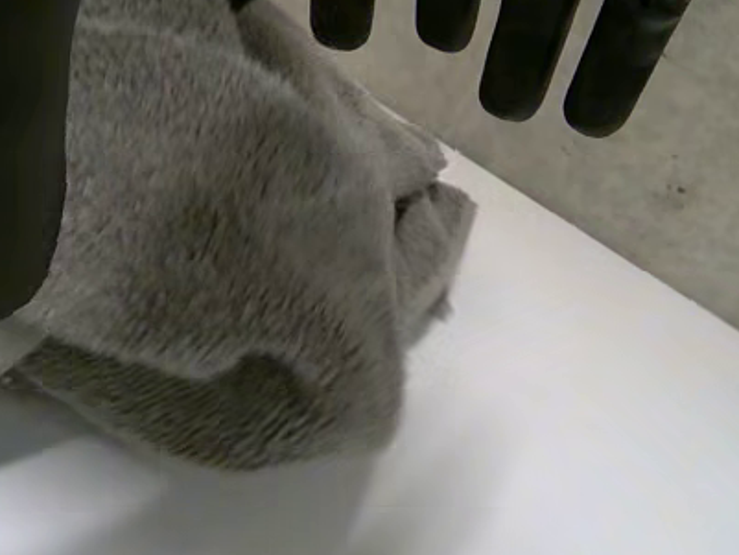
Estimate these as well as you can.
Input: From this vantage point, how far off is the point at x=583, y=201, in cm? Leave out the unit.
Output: 68.0
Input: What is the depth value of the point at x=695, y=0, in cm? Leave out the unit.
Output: 59.6
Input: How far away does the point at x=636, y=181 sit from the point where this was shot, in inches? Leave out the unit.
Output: 25.7
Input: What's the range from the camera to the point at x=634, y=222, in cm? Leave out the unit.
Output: 66.2
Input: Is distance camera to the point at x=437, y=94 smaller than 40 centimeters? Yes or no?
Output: no
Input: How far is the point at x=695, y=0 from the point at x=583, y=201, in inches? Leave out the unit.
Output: 7.5
